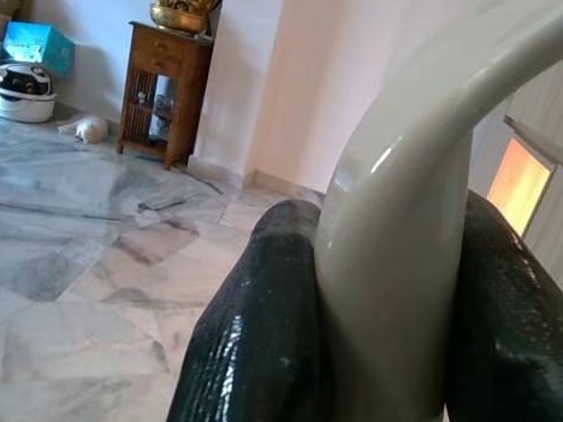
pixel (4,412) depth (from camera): 103.4 cm.
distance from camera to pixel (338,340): 6.7 cm.
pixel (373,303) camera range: 6.3 cm.
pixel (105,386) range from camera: 115.9 cm.
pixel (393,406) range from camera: 7.0 cm.
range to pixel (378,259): 6.1 cm.
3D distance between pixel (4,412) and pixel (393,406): 119.2 cm.
